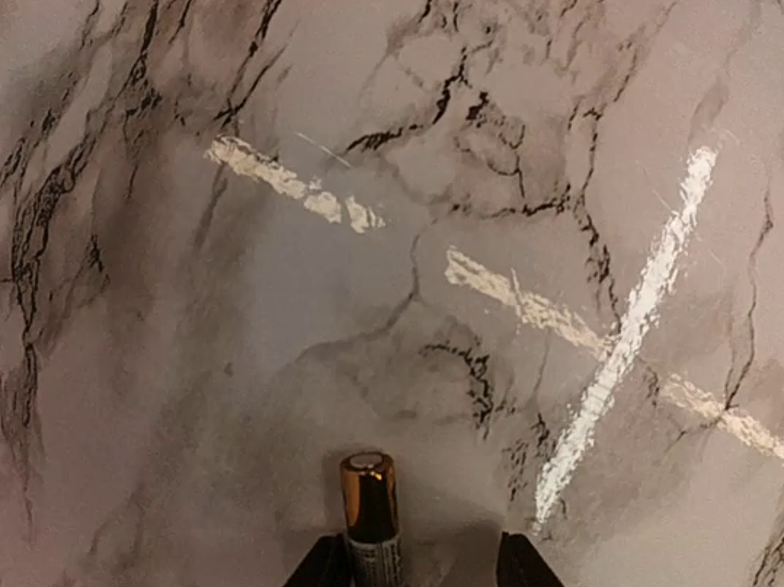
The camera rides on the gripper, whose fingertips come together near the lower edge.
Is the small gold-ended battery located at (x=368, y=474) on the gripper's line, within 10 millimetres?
no

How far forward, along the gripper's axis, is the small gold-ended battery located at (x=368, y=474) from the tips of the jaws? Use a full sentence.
The small gold-ended battery located at (x=368, y=474) lies ahead of the gripper tips, along the gripper axis, by 0.5 centimetres.

